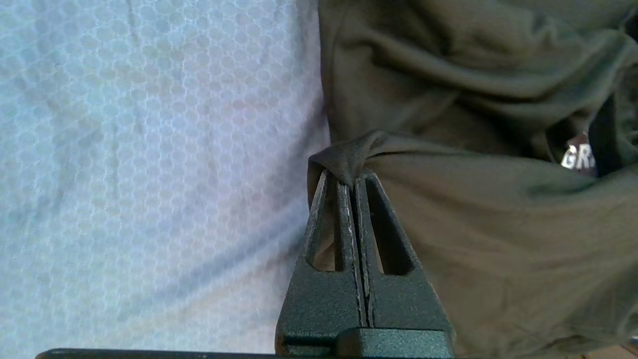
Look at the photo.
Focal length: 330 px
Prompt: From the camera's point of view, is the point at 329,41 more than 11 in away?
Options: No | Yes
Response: No

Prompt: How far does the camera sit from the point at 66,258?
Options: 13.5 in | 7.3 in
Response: 7.3 in

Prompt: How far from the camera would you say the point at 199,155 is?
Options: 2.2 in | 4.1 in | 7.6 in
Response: 7.6 in

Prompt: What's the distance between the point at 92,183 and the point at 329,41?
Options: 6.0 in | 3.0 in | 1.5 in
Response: 6.0 in

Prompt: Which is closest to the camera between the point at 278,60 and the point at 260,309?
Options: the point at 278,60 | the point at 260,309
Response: the point at 278,60

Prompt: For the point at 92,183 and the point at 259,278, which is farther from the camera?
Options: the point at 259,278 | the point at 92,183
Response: the point at 259,278

